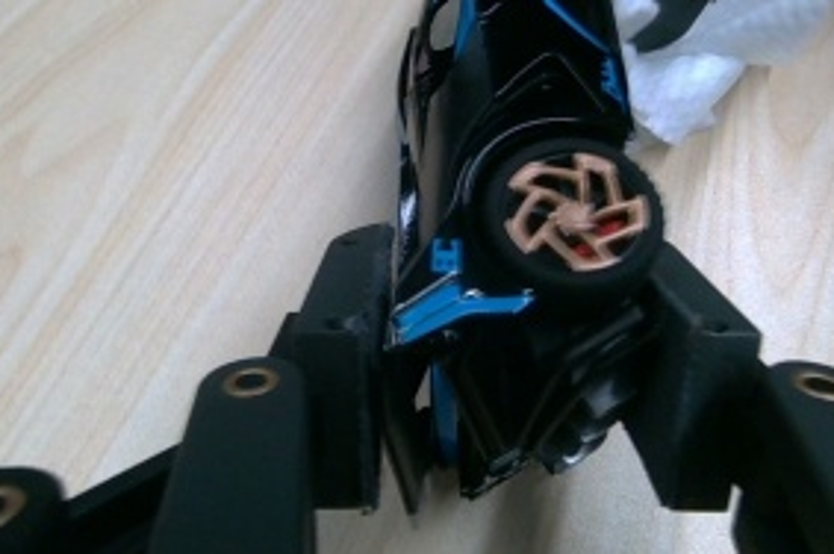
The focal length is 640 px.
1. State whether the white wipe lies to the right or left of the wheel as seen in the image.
right
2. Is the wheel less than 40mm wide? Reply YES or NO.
YES
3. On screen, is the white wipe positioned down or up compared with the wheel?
up
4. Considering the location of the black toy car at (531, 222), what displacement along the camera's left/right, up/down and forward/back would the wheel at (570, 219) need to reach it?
left 4mm, then down 0mm, then forward 2mm
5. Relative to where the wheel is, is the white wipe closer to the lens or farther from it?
farther
